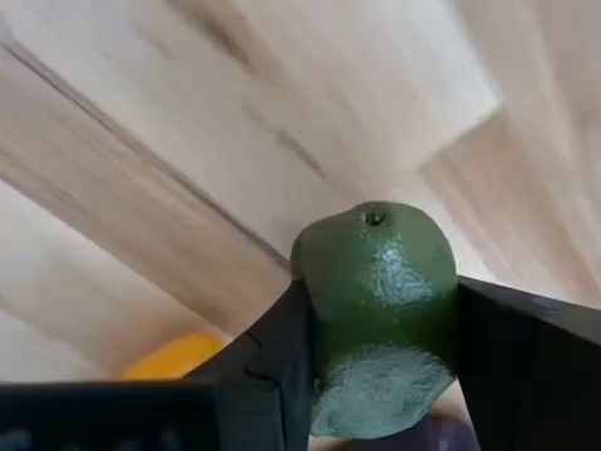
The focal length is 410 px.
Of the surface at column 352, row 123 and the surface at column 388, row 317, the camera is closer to the surface at column 388, row 317.
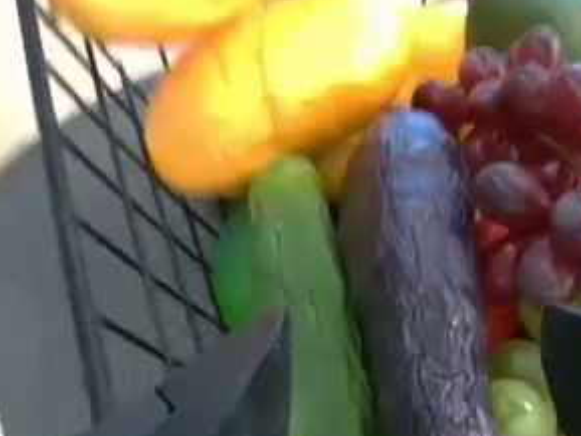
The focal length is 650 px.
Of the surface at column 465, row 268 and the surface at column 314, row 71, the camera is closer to the surface at column 465, row 268.
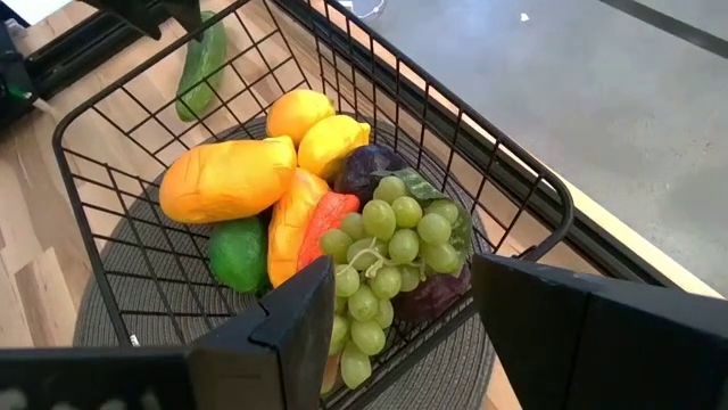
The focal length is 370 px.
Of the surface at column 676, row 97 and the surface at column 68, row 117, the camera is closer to the surface at column 68, row 117.
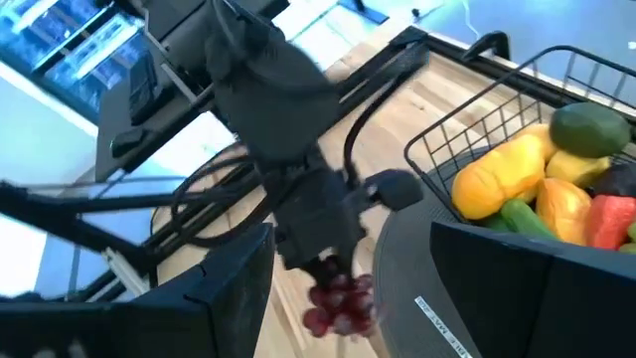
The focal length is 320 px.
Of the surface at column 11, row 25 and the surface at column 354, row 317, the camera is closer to the surface at column 354, row 317.
